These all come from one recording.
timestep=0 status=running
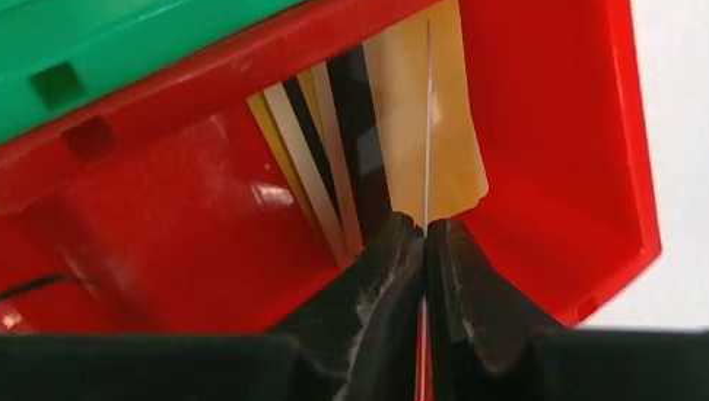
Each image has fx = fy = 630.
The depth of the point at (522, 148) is 21 cm.
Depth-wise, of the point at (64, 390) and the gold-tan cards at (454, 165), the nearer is the point at (64, 390).
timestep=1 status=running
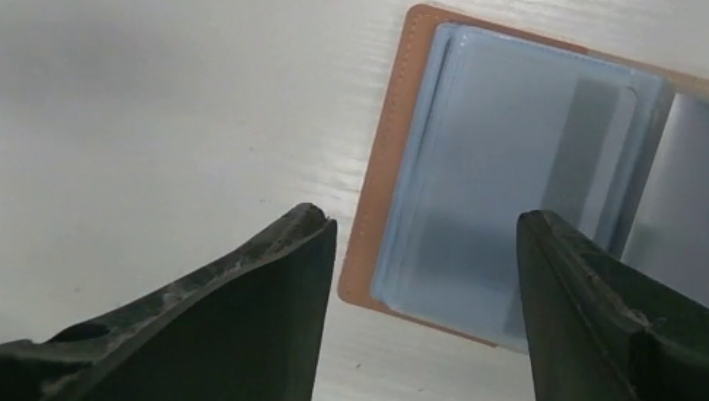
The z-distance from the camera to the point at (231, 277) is 10 cm.
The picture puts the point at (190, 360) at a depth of 7 cm.
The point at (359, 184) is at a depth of 22 cm.
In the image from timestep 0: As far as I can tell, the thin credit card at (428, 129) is 22 cm from the camera.
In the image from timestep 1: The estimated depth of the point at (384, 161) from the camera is 22 cm.
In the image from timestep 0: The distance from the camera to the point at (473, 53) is 21 cm.
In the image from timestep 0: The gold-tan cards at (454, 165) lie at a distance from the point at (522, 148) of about 3 cm.
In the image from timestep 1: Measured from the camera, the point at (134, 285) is 26 cm away.
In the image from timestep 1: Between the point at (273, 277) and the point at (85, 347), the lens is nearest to the point at (85, 347).
